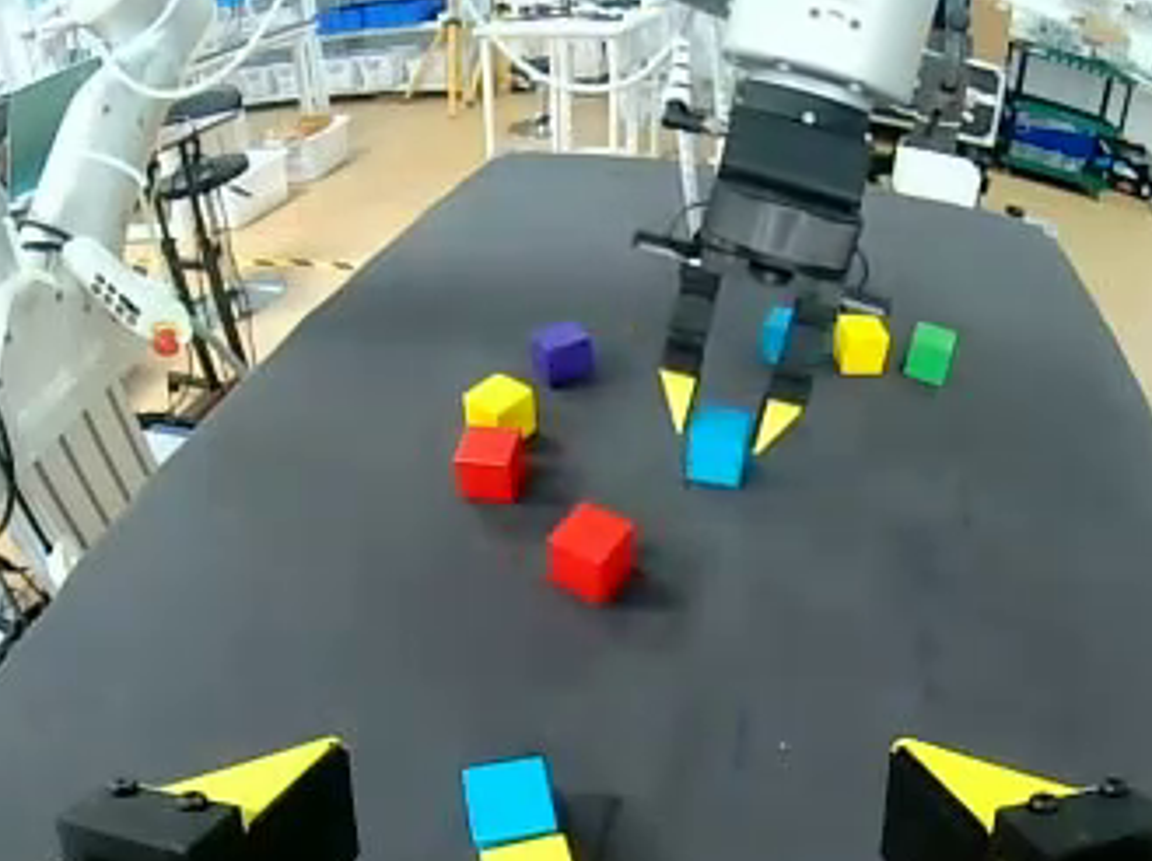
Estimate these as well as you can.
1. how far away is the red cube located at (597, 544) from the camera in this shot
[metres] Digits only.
0.336
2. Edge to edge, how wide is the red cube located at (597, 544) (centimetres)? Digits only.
3.9
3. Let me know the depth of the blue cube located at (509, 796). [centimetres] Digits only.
24.4
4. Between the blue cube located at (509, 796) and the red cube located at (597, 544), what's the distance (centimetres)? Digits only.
12.7
